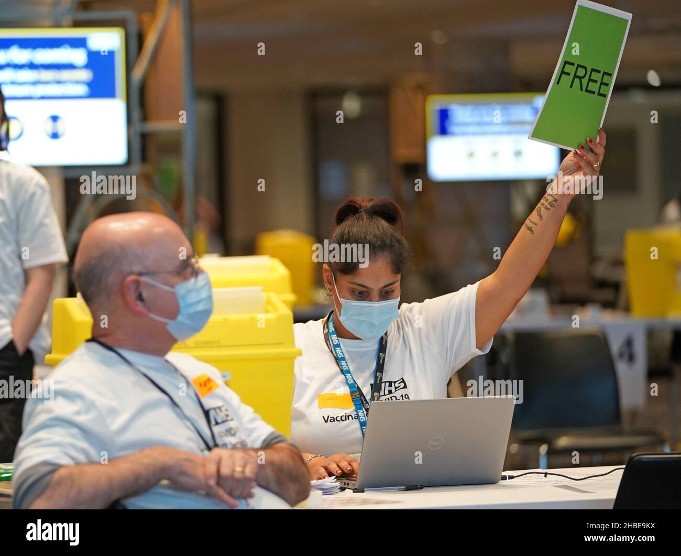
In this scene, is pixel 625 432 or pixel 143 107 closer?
pixel 625 432

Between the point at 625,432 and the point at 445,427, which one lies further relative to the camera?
the point at 625,432

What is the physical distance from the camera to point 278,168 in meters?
14.7

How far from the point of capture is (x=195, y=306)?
1691 mm

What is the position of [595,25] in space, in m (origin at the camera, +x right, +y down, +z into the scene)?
(0.63, -0.62, 2.21)

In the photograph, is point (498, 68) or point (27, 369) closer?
point (27, 369)

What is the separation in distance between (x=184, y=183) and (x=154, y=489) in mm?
3239

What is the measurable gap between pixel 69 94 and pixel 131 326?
127 inches

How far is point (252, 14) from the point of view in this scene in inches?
351

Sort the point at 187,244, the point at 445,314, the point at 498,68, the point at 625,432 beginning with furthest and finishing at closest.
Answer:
the point at 498,68 → the point at 625,432 → the point at 445,314 → the point at 187,244

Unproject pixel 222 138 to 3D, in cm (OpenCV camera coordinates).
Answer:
(-194, -229, 1477)

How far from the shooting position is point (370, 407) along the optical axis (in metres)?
1.85

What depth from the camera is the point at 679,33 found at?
32.2 ft

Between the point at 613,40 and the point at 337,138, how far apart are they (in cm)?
1289

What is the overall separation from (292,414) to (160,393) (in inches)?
31.4

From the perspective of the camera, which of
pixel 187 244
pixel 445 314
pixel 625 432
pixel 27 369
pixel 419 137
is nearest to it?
pixel 187 244

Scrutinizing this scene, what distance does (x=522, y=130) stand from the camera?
883 cm

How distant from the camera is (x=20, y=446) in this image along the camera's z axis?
1545 mm

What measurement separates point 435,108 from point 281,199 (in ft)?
20.1

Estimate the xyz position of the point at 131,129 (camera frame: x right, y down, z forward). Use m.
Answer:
(-1.07, -0.76, 4.57)

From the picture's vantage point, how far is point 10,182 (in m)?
3.01

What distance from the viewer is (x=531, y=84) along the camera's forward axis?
472 inches

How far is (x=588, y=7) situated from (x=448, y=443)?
1.11m
